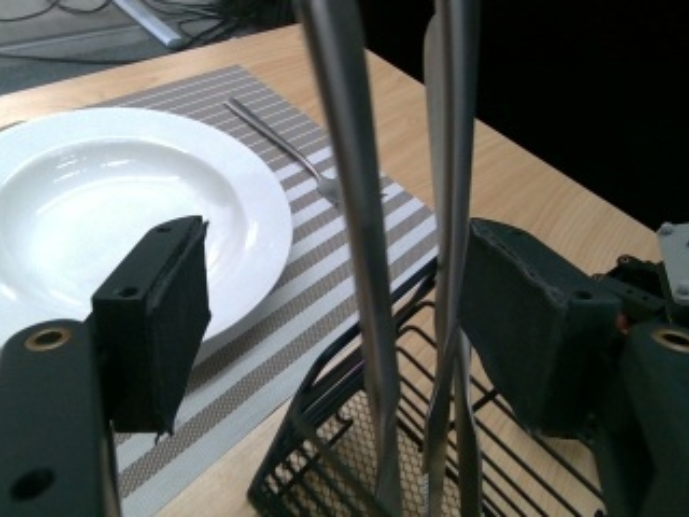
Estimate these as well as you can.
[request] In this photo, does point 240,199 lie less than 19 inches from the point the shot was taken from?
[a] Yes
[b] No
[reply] a
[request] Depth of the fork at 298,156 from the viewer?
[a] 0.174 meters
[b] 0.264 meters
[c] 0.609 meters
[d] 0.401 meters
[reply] d
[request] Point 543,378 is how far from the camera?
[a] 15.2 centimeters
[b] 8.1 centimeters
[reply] b
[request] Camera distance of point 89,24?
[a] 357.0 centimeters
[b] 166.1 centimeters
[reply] b
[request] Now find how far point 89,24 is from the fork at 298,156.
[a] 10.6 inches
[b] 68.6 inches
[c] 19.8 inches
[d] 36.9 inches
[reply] b
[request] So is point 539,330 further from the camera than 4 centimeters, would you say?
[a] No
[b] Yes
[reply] b
